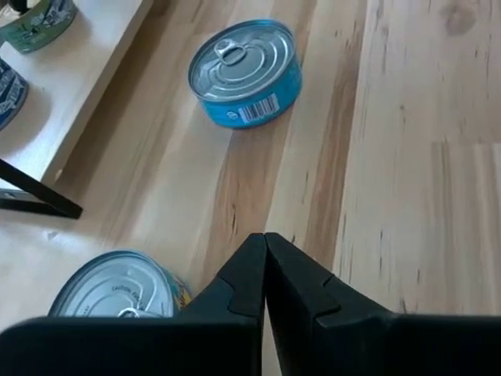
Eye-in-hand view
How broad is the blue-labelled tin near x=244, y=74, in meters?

approximately 0.076 m

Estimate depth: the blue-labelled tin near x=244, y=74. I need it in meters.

approximately 0.244 m

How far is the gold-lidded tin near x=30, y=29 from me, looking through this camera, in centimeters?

approximately 34.0 cm

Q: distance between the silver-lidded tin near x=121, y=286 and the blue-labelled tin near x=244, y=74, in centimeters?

approximately 16.4 cm

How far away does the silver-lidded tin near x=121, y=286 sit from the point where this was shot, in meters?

approximately 0.194 m

